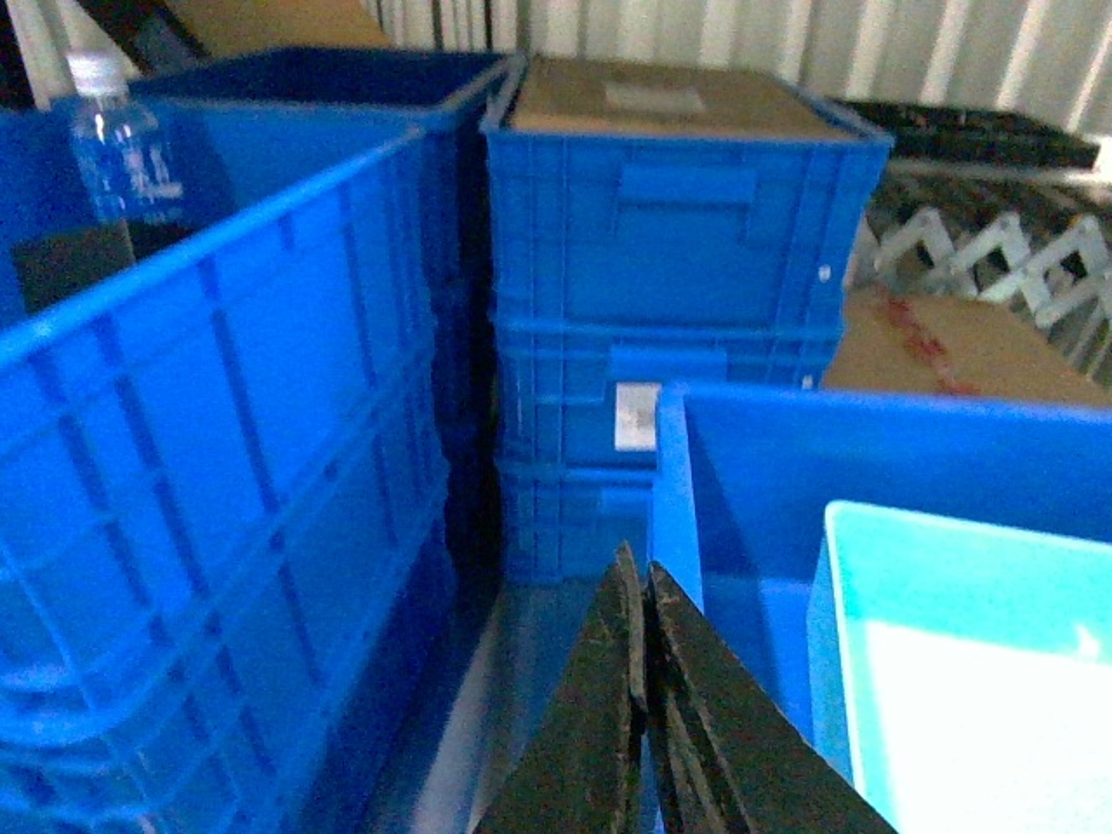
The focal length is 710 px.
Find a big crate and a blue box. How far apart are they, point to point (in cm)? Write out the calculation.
Big crate: pixel (619, 230), depth ≈ 55.6 cm
Blue box: pixel (959, 635), depth ≈ 49.4 cm
Offset in the image plane ≈ 38.4 cm
Depth offset = 55.6 - 49.4 = 6.2 cm
Total distance = √(offset in the image plane² + depth offset²) = √(38.4² + 6.2²) = 38.9 cm
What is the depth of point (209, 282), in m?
0.303
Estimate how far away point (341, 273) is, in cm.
42.7
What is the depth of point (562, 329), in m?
0.590
